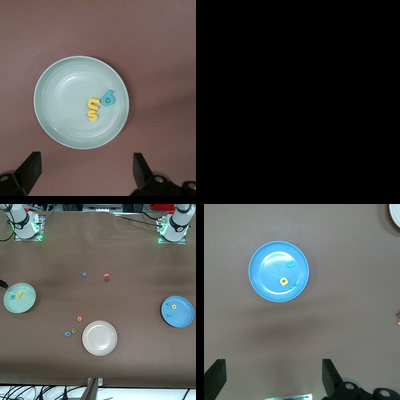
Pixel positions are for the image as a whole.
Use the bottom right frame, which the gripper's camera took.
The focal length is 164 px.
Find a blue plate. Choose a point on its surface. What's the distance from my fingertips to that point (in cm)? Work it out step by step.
Where the fingertips would meet: at (274, 362), depth ≈ 16.4 cm
Blue plate: at (260, 280), depth ≈ 55.6 cm
Ahead = object depth - fingertip depth = 55.6 - 16.4 = 39.2 cm
Right of the fingertips ≈ -7.2 cm
Down from the fingertips ≈ -13.1 cm
Straight-line distance = sqrt(ahead^2 + right^2 + down^2) = sqrt(39.2^2 + (-7.2)^2 + (-13.1)^2) = 42.0 cm
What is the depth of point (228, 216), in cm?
51.8
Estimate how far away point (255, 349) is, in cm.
61.6
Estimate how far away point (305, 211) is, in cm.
51.9
